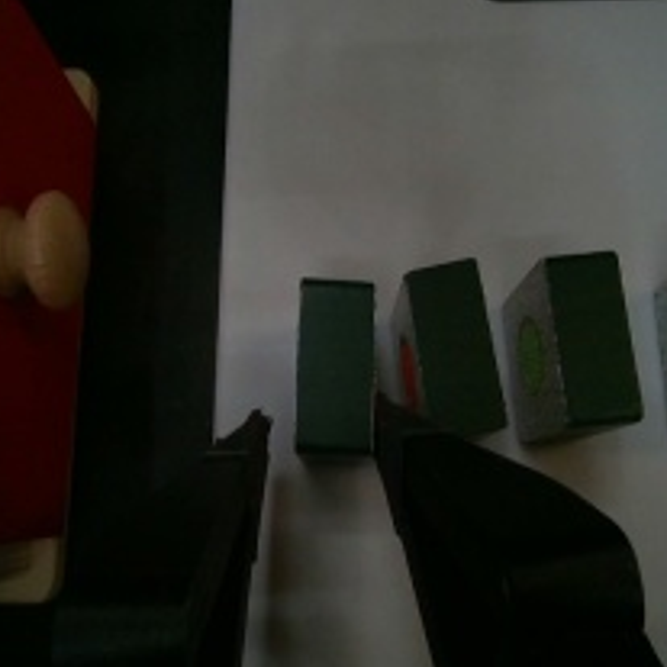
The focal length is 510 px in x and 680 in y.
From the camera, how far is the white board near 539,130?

0.180 m

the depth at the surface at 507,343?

0.164 m

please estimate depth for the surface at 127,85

0.194 m

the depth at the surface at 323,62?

0.185 m

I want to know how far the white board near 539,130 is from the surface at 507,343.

0.060 m

